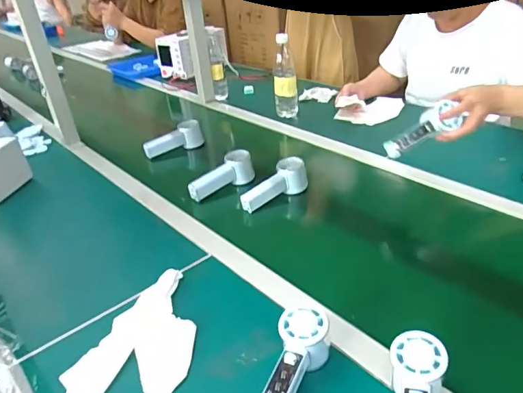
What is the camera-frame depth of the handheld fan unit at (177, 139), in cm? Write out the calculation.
Edges: (143, 149), (201, 131)
Physical size across the view ~ 15.6 cm
Size in pixels = sqrt((201 - 143)**2 + (149 - 131)**2) = 61 px
Focal length ~ 440 px
Distance = focal length * physical size / size in pixels = 440 * 15.6 / 61 = 112.5 cm
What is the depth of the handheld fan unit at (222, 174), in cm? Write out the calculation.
Edges: (187, 186), (252, 162)
Physical size across the view ~ 14.5 cm
Size in pixels = sqrt((252 - 187)**2 + (186 - 162)**2) = 69 px
Distance = focal length * physical size / size in pixels = 440 * 14.5 / 69 = 92.5 cm
